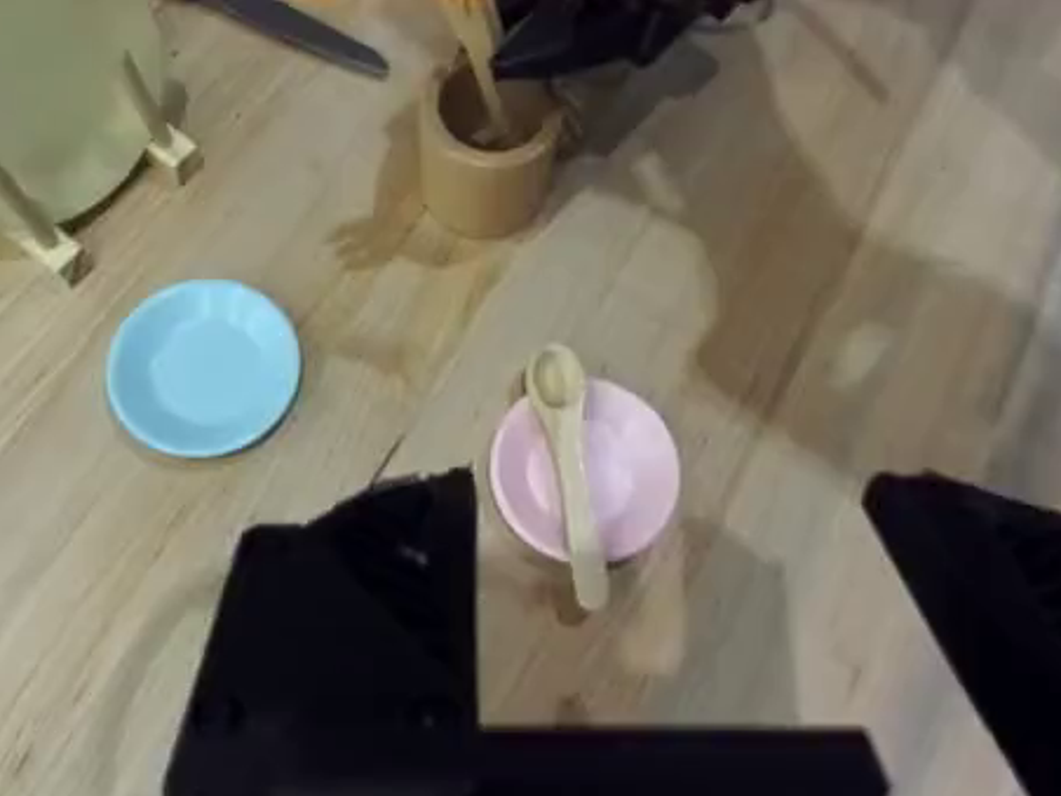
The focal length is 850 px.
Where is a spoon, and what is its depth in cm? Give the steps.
Pixel: (557, 374)
Edges: (547, 346), (607, 597)
Span in pixels = sqrt((607 - 547)^2 + (597 - 346)^2) = 258 px
Physical span: about 10.8 cm
Depth = focal length * physical span / span in pixels = 850 * 10.8 / 258 = 35.6 cm
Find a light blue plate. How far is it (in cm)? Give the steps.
Pixel: (207, 358)
Edges: (109, 368), (299, 368)
Span in pixels = 299 - 109 = 190 px
Physical span: about 7.8 cm
Depth = focal length * physical span / span in pixels = 850 * 7.8 / 190 = 34.9 cm
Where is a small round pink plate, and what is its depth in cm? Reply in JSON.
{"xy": [630, 442], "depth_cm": 36.1}
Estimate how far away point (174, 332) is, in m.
0.365
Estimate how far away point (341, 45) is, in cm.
41.2
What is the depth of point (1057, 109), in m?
0.436
